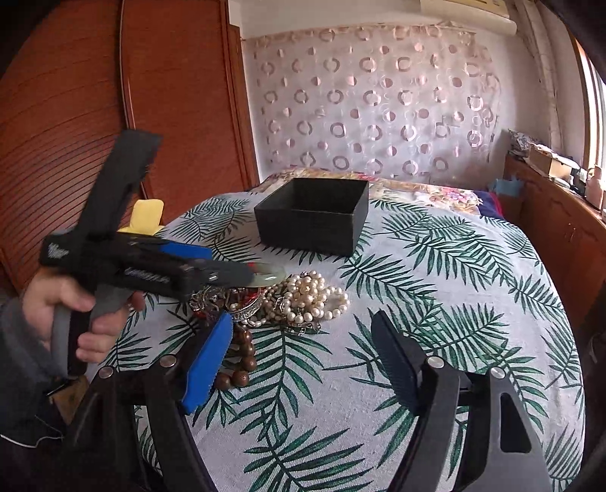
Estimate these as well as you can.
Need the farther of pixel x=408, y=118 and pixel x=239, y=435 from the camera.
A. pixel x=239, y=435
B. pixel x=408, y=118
B.

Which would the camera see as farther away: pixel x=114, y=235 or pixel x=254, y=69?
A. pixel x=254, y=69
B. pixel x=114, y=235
A.

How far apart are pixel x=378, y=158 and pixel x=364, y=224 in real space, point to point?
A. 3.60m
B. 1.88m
B.

